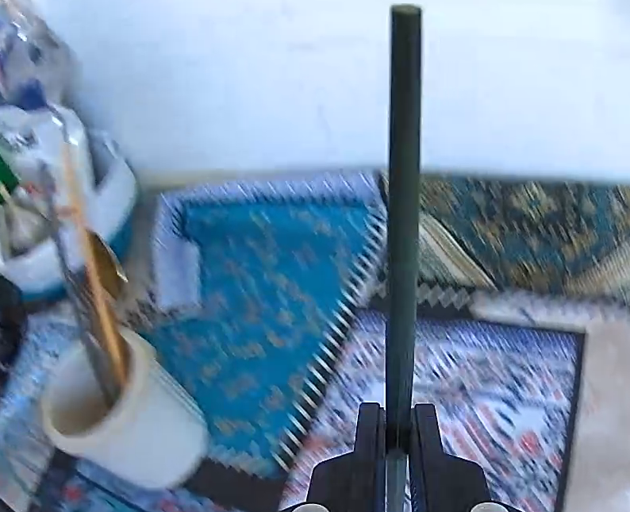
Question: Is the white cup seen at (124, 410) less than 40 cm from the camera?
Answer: yes

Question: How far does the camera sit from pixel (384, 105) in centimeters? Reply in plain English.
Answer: Looking through the camera, pixel (384, 105) is about 35.1 cm away.

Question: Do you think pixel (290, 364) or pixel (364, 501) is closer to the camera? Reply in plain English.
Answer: For pixel (290, 364) versus pixel (364, 501), closer to the camera is pixel (364, 501).

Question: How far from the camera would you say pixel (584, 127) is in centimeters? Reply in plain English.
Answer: The estimated depth of pixel (584, 127) from the camera is 28.8 cm.

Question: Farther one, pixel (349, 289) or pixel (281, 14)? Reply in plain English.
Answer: In this photo, of pixel (349, 289) and pixel (281, 14), the more distant one is pixel (349, 289).

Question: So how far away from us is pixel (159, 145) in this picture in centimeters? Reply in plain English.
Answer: Pixel (159, 145) has a depth from the camera of 49.2 cm.

